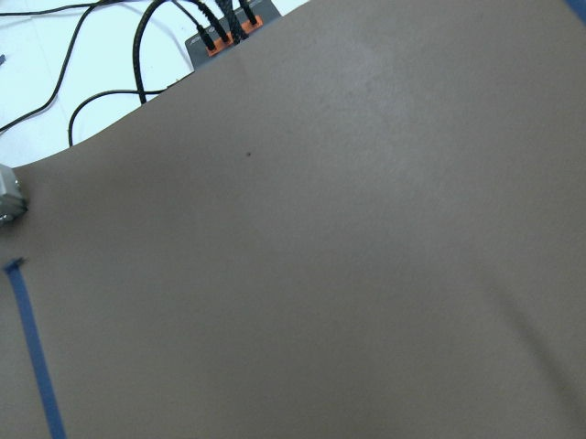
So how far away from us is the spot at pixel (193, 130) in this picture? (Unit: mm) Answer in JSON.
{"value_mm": 316}
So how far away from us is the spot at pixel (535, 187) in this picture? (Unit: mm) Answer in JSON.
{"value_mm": 259}
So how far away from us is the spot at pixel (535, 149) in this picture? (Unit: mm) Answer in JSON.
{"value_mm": 265}
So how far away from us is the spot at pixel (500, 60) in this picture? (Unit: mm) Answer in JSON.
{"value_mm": 285}
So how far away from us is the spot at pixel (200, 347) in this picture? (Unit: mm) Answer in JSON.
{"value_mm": 274}
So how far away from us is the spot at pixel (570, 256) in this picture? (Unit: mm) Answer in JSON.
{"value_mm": 246}
